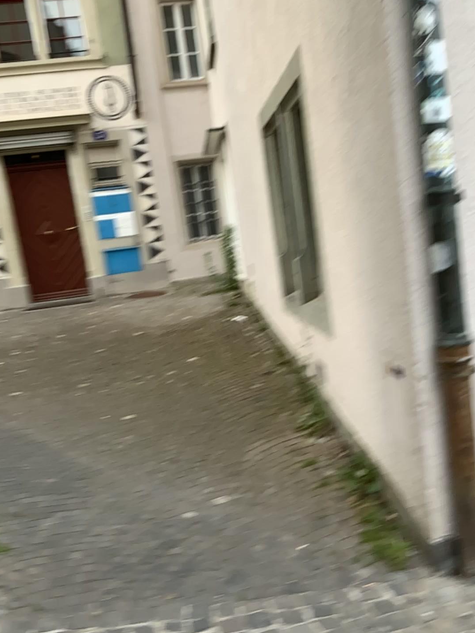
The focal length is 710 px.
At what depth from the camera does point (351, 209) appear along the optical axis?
3.36 metres

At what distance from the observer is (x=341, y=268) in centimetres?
382

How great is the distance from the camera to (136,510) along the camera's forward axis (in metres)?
3.59

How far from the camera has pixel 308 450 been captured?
420cm

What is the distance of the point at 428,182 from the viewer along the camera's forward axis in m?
2.52

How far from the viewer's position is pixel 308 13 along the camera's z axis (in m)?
3.79

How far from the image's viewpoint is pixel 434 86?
8.13 ft

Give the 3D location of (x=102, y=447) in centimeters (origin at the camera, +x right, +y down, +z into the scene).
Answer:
(-89, 87, 471)

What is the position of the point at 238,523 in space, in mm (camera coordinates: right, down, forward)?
(6, 980, 3320)

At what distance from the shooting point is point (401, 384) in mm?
2933

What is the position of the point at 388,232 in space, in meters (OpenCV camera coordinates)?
(0.60, -0.34, 2.83)

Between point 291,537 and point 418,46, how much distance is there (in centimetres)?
206

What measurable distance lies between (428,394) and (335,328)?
1.62m

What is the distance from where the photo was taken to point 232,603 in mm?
2602
